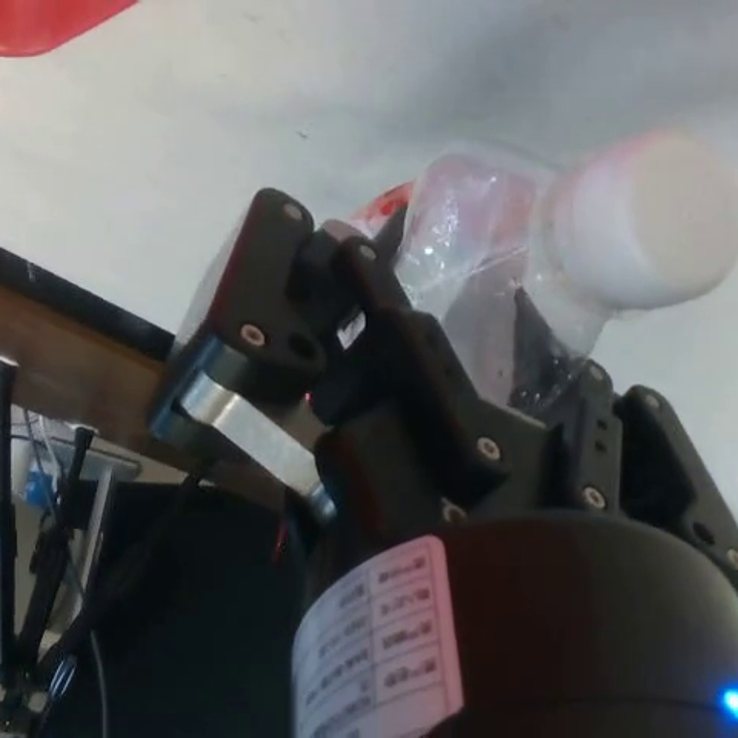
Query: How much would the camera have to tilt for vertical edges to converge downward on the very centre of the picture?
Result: 71 degrees
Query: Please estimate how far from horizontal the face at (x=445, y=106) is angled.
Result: 0 degrees
